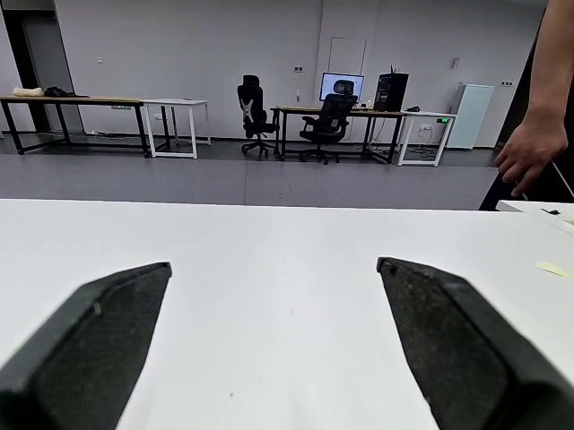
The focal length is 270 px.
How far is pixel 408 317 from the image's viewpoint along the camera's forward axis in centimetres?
8.0

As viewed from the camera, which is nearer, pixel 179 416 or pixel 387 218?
pixel 179 416

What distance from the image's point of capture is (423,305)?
0.072 meters

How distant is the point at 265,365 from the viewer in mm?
163

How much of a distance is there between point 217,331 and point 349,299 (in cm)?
10.2

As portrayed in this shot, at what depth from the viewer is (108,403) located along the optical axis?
0.065 metres

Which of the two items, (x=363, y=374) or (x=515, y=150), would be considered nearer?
(x=363, y=374)

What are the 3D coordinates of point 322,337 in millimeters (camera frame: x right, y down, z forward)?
(26, 68, 183)

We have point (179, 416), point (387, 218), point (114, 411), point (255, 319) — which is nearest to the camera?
point (114, 411)

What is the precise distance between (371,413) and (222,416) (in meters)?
0.077

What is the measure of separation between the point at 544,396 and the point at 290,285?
0.186 m

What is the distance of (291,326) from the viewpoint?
18.9 cm

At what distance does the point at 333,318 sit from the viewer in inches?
7.77

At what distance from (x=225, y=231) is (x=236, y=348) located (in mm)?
151

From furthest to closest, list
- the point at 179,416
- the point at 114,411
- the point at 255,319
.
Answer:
the point at 255,319 → the point at 179,416 → the point at 114,411

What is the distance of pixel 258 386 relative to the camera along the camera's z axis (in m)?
0.152

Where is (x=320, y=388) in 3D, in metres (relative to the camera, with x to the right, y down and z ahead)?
(0.021, 0.085, 0.153)

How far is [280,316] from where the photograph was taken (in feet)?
0.645

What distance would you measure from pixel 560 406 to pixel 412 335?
36 mm

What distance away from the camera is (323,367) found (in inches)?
6.43

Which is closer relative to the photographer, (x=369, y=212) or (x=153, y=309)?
(x=153, y=309)

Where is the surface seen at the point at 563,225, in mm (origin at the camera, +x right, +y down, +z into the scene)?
(383, -16, 367)
